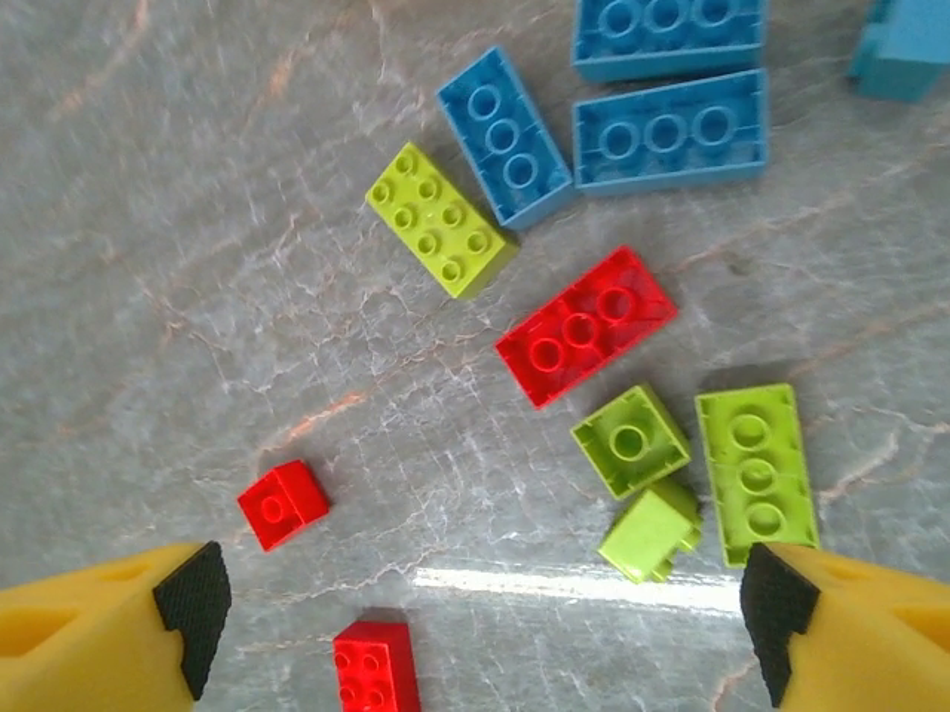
Does the lime green lego at (x=453, y=241) have a width above 2 cm? True or false?
=> true
To put the lime green lego at (x=453, y=241) where the long blue lego at (x=625, y=37) is, should it go right or left in the photo?
=> right
Which way does the lime brick at (x=631, y=441) need to move, left or right, to be horizontally centred in the photo?
=> left
is the lime brick at (x=631, y=441) narrow enough for a gripper opening of 6.1 cm? True or false?
=> true
To get the lime green lego at (x=453, y=241) onto the lime brick at (x=631, y=441), is the required image direction down or up?
=> down
